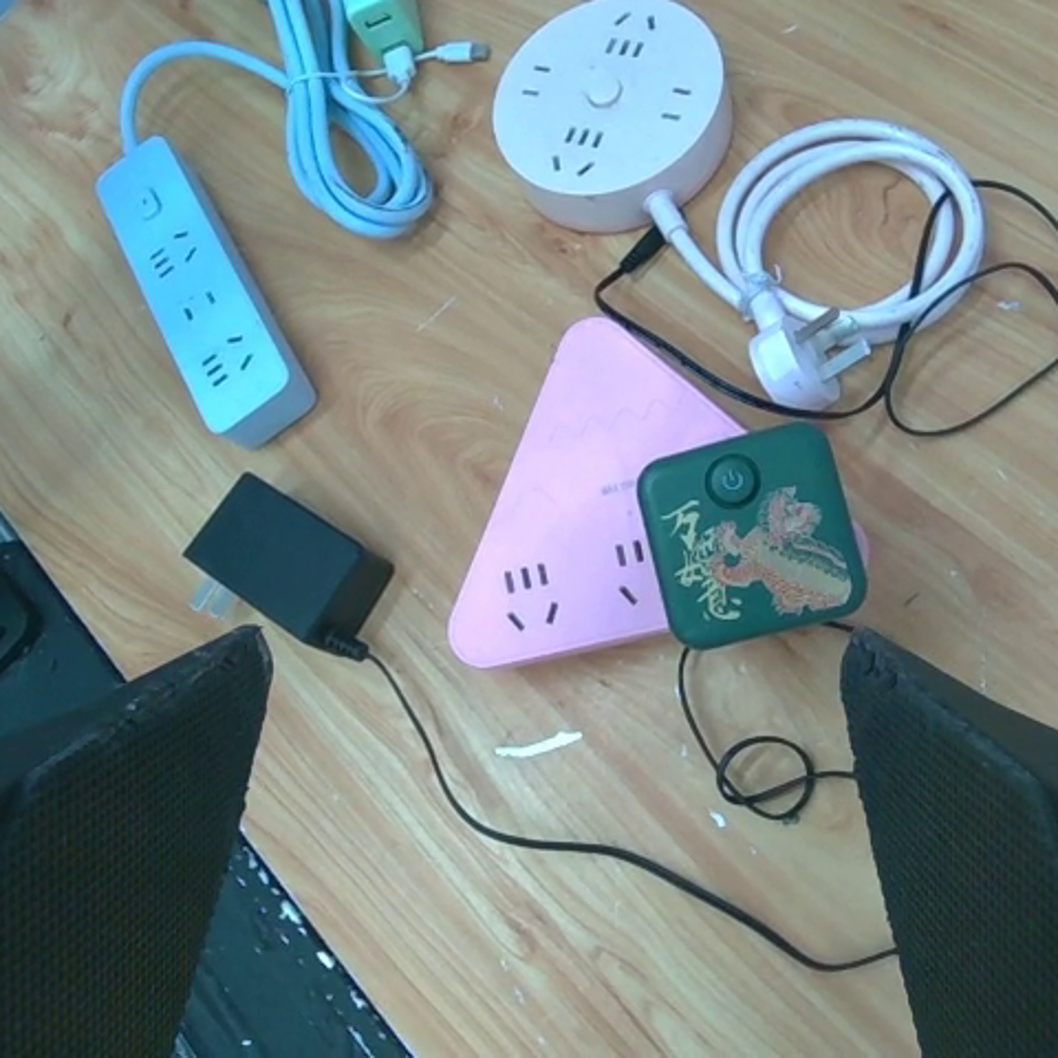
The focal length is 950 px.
Operator: Do you think the pink triangular power strip at (556, 596) or the white power strip at (245, 380) is closer to the camera?
Robot: The pink triangular power strip.
Operator: Quick check: width of the white power strip at (245, 380)? A rough figure will do. Write numbers in words.
Robot: Forty-eight millimetres.
Operator: The black adapter at (272, 552) — depth? A rough figure will do. Write numbers in words.
Robot: Three hundred seventy-seven millimetres.
